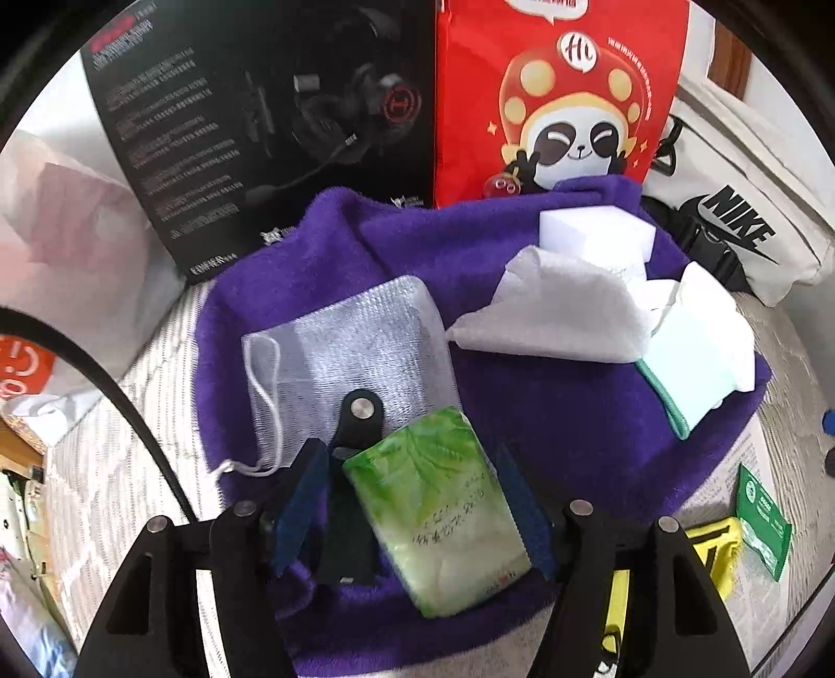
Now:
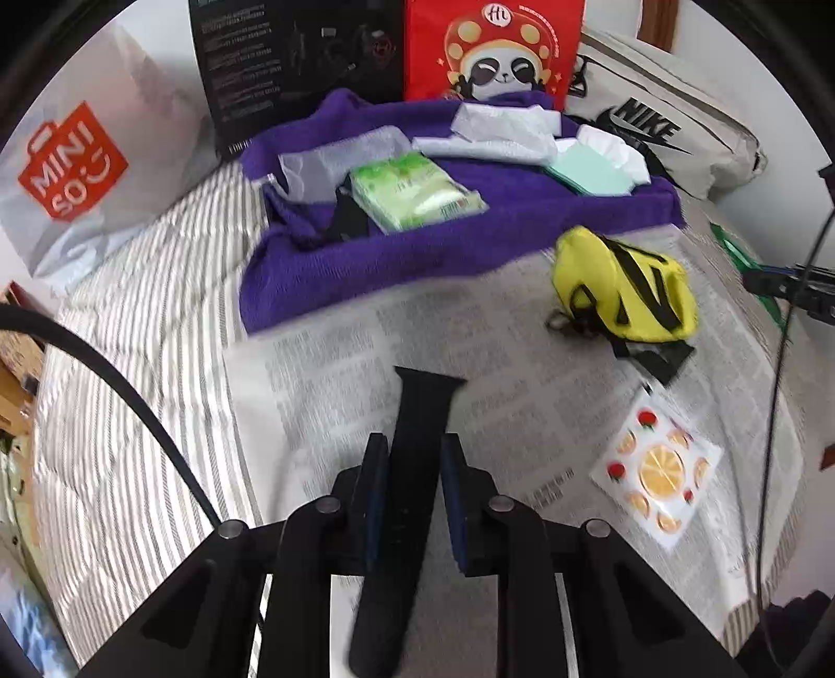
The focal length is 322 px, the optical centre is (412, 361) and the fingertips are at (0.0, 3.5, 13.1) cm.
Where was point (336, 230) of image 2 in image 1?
[335, 571]
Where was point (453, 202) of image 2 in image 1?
[493, 581]
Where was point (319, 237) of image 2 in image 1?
[312, 586]
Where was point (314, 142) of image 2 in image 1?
[294, 309]
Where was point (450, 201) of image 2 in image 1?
[489, 579]
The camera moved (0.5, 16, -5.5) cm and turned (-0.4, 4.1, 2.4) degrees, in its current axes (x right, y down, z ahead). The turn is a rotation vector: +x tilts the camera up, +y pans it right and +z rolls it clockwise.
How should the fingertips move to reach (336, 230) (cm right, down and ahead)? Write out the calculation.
In image 1: (335, 571)
Lens distortion: too large to triangulate
Estimated depth ≈ 16.8 cm
Right of the camera ≈ -4.3 cm
Down from the camera ≈ -7.4 cm
Offset = (right, down, depth) - fingertips = (-4.3, -7.4, 16.8) - (0.0, 3.5, 13.1) = (-4.3, -10.9, 3.7) cm
If I closed now, would that point be between the fingertips? no
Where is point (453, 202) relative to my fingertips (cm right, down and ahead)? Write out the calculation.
In image 1: (493, 581)
Lens distortion: too large to triangulate
Estimated depth ≈ 15.4 cm
Right of the camera ≈ 2.2 cm
Down from the camera ≈ -8.5 cm
Offset = (right, down, depth) - fingertips = (2.2, -8.5, 15.4) - (0.0, 3.5, 13.1) = (2.2, -12.0, 2.3) cm
If I closed now, would that point be between the fingertips? no
